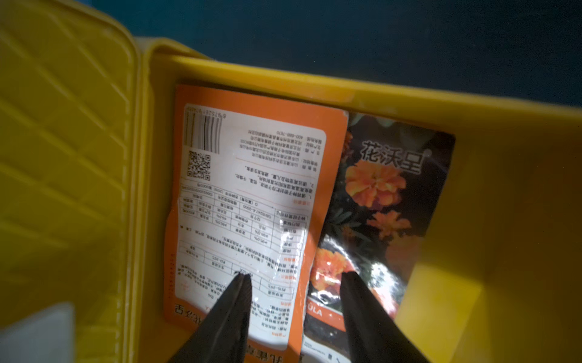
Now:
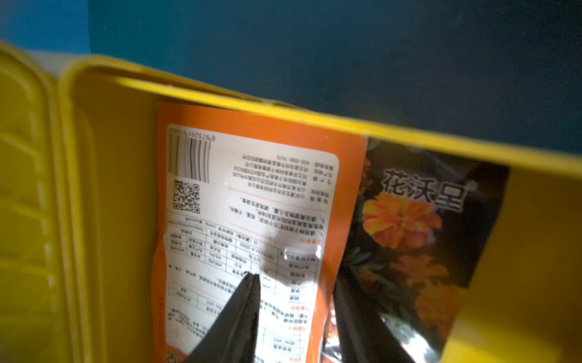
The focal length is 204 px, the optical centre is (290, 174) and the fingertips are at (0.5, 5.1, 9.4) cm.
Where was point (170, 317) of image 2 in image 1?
[179, 272]
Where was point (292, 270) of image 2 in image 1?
[286, 226]
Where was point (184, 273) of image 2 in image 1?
[193, 233]
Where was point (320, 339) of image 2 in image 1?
[307, 284]
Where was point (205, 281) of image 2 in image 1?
[211, 239]
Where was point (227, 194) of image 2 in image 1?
[234, 163]
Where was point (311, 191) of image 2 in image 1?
[303, 161]
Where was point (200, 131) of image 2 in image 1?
[213, 110]
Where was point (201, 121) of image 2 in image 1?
[214, 101]
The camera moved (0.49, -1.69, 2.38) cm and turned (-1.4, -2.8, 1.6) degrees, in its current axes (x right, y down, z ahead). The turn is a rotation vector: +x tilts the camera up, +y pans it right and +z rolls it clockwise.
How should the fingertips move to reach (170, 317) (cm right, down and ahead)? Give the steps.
Same point in image 1: (179, 272)
Lens distortion: small
Corrected for the turn = (179, 272) rotated by (1.4, 2.8, -1.6) degrees = (195, 266)
Parallax in y = 266 − 317 = -51 px
Pixels from centre = 266 − 174 = 92 px
Depth = (focal length × move down − pixels from centre × move ahead) / parallax = (204 × (-1.69) − 92 × 2.38) / (-51) = (-344.76 − 218.96) / (-51) = -563.72 / (-51) = 11.1 cm
Right of the camera ≈ -6.5 cm
Down from the camera ≈ 7.3 cm
Offset = (right, down, depth) − fingertips = (-6.5, 7.3, 11.1) − (0.5, 5.1, 9.4) = (-7.0, 2.2, 1.7) cm
Between the fingers? no
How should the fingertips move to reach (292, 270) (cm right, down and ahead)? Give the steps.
Same point in image 1: (286, 226)
Lens distortion: small
Corrected for the turn = (286, 226) rotated by (1.4, 2.8, -1.6) degrees = (297, 221)
Parallax in y = 221 − 270 = -49 px
Pixels from centre = 221 − 174 = 47 px
Depth = (focal length × move down − pixels from centre × move ahead) / parallax = (204 × (-1.69) − 47 × 2.38) / (-49) = (-344.76 − 111.86) / (-49) = -456.62 / (-49) = 9.3 cm
Right of the camera ≈ 0.1 cm
Down from the camera ≈ 4.1 cm
Offset = (right, down, depth) − fingertips = (0.1, 4.1, 9.3) − (0.5, 5.1, 9.4) = (-0.4, -1.0, -0.1) cm
Between the fingers? yes
